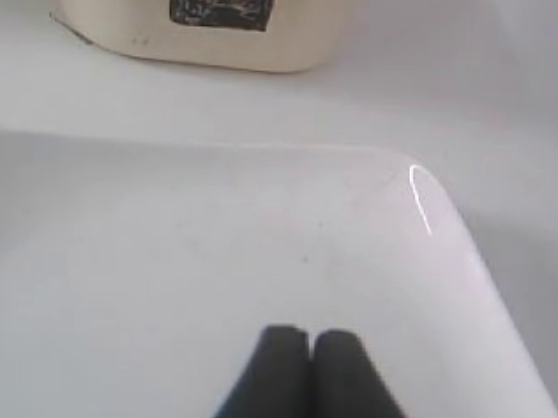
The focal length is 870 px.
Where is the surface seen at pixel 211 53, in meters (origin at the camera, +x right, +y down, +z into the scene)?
(-0.037, -0.085, 0.474)

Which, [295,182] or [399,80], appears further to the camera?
[399,80]

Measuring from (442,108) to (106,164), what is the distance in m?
0.217

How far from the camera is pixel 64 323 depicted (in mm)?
331

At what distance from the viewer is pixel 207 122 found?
448 millimetres

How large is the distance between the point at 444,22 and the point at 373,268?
0.272m

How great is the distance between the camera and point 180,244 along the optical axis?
0.373 meters

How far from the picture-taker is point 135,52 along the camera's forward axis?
1.543 ft

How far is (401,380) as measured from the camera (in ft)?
1.110

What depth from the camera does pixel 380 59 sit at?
0.535m

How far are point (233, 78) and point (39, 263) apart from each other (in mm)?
178

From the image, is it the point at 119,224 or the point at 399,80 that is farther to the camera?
the point at 399,80

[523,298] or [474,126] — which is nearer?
[523,298]

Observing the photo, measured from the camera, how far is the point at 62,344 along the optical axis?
0.324 metres

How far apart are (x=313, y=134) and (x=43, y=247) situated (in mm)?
162

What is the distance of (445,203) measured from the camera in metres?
0.387

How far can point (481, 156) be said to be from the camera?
47.7 cm

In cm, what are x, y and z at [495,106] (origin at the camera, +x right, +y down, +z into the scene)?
(13.1, -6.2, 52.1)

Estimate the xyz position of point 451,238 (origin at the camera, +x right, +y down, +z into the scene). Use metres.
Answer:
(0.075, 0.013, 0.379)

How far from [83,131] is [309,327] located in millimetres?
153

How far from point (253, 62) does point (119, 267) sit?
0.172 meters
